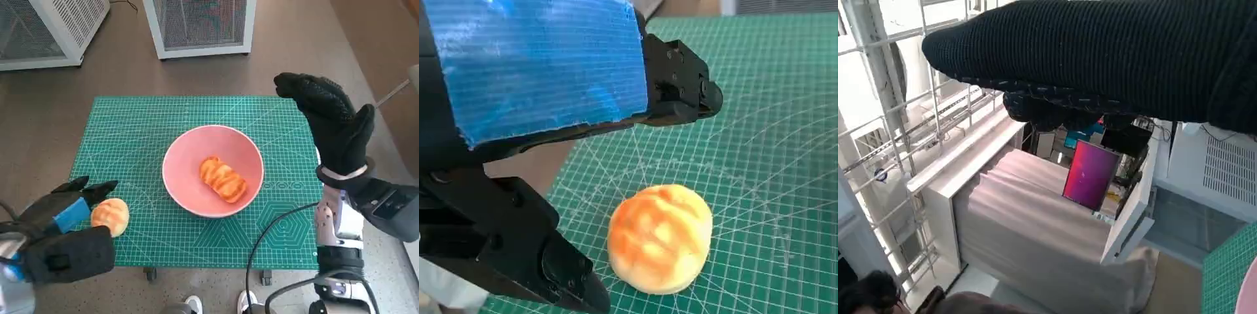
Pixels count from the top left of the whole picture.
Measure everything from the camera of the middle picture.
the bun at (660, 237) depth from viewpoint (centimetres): 20.7
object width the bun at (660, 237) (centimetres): 7.0
